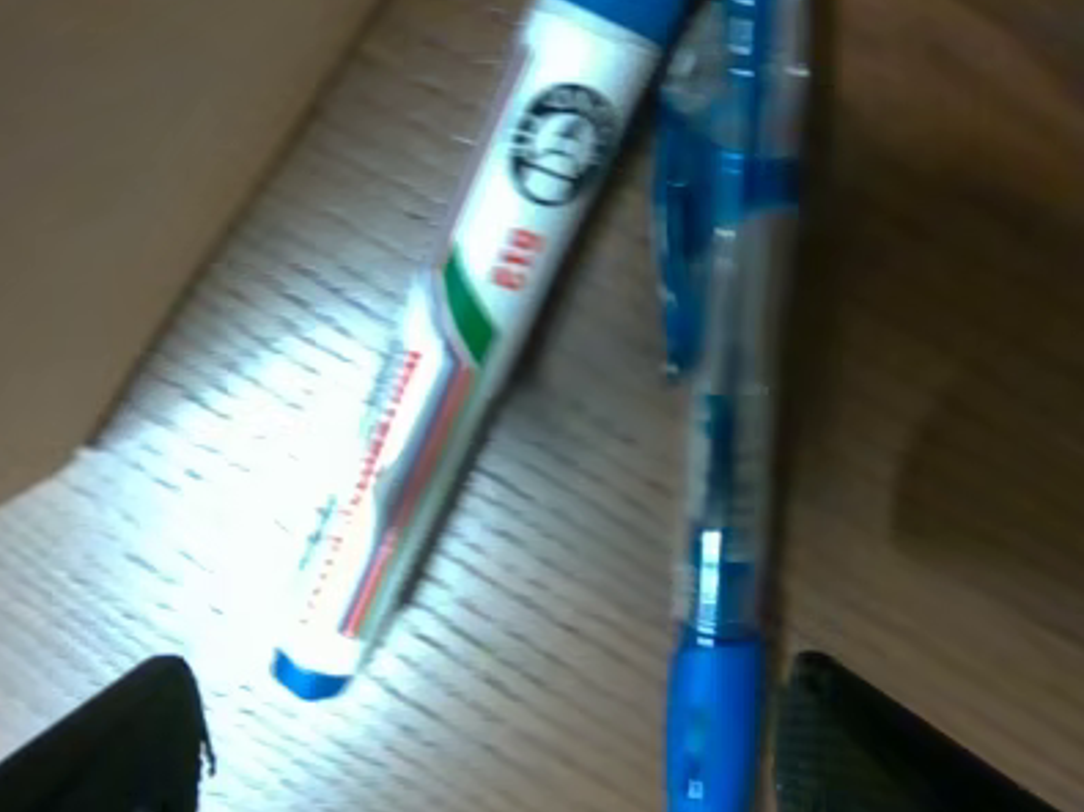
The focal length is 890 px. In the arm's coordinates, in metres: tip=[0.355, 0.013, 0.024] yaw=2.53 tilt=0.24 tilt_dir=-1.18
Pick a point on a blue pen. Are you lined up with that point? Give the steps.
Blue pen: pixel (725, 171)
Going straight down, the gripper lands at: (532, 576)
Error right in the picture ~ 0.021 m
Error up in the picture ~ 0.057 m
Picture right, in the arm's axes = (cos(yaw), sin(yaw)) = (cos(2.53), sin(2.53)) = (-0.819, 0.574)
Picture up, in the arm's axes = (-sin(yaw), cos(yaw)) = (-0.574, -0.819)
Move = error right * picture right + error up * picture up = 0.021 * (-0.819, 0.574) + 0.057 * (-0.574, -0.819) = (-0.050, -0.035) m
Target = tip + move = (0.355, 0.013) + (-0.050, -0.035) = (0.305, -0.022) m
Distance to move = sqrt((-0.050)**2 + (-0.035)**2) = 0.061 m
Lined up (within 0.02 m)? 0.061 >= 0.02, so no
